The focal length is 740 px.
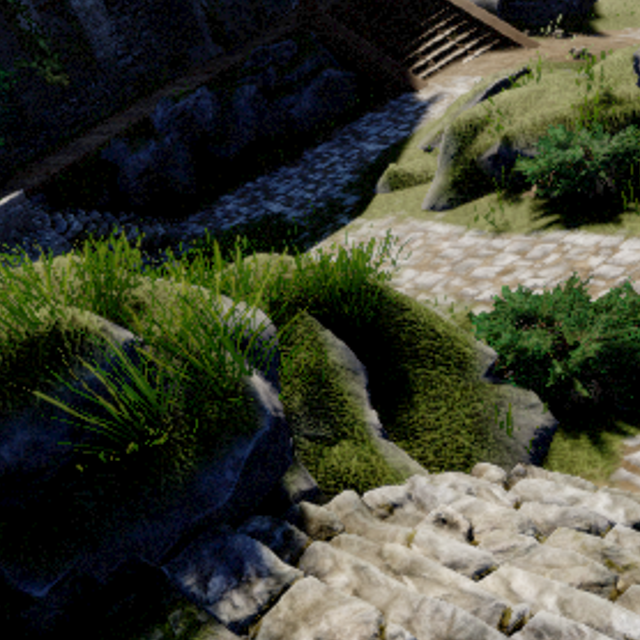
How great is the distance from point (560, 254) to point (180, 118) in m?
12.5

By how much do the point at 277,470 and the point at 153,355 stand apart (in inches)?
43.4

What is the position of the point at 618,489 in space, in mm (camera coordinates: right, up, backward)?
(2199, -1293, -5604)

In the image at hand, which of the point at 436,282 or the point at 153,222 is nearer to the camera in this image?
the point at 436,282

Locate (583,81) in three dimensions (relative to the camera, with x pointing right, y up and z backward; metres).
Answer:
(4.34, 3.77, -14.21)

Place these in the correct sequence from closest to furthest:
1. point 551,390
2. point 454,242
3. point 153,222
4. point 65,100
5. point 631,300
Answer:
point 551,390
point 631,300
point 454,242
point 153,222
point 65,100

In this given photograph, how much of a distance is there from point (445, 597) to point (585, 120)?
35.3ft

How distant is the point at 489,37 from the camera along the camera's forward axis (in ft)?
73.7

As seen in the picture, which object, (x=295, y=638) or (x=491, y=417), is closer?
(x=295, y=638)

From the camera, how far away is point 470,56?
863 inches

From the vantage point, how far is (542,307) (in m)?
7.53

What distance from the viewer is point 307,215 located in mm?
16399

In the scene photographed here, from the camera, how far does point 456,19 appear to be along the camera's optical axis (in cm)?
2309

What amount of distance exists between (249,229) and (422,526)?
12.8m

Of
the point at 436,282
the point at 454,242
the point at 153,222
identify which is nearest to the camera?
the point at 436,282

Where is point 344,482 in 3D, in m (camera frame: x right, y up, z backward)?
(0.18, -1.24, -5.47)

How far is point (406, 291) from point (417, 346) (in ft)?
14.0

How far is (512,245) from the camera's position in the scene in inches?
441

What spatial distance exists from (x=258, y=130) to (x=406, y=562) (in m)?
17.9

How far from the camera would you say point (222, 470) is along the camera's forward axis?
4290 millimetres

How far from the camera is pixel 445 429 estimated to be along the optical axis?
6.35m

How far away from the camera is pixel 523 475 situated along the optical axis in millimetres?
6055

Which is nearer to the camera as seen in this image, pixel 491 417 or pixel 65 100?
pixel 491 417
